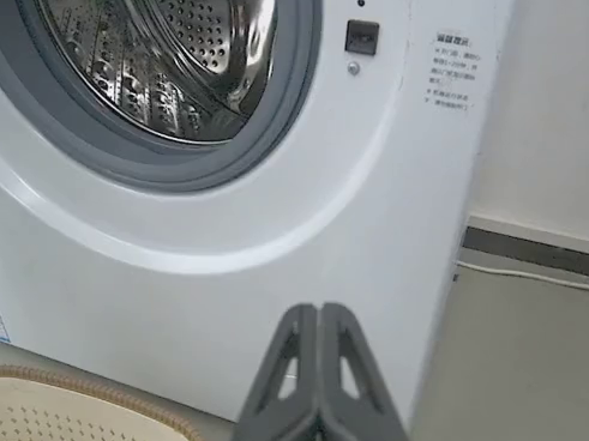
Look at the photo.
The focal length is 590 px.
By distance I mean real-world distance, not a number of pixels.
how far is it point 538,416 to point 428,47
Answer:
about 566 millimetres
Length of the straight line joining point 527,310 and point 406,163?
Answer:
about 610 millimetres
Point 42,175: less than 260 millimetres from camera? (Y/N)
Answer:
N
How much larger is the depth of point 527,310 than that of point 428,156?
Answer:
about 510 millimetres
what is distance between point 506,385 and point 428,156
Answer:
about 501 millimetres
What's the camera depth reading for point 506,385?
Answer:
about 800 millimetres
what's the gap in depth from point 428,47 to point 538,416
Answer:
about 357 millimetres
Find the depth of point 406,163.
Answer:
about 442 millimetres
